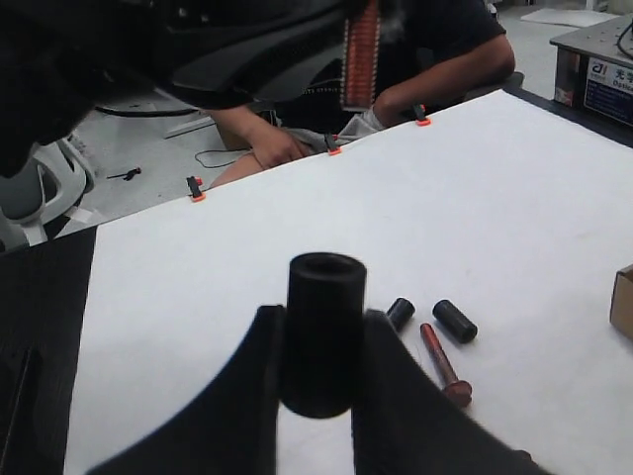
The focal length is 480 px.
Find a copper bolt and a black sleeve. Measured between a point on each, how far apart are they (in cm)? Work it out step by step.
Copper bolt: at (458, 390), depth ≈ 31.5 cm
Black sleeve: at (451, 27), depth ≈ 88.3 cm
Offset across the image ≈ 47.8 cm
Depth offset = 88.3 − 31.5 = 56.8 cm
Straight-line distance = √(offset across the image² + depth offset²) = √(47.8² + 56.8²) = 74.2 cm
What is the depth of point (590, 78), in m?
0.648
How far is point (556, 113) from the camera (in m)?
0.629
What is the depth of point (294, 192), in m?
0.601
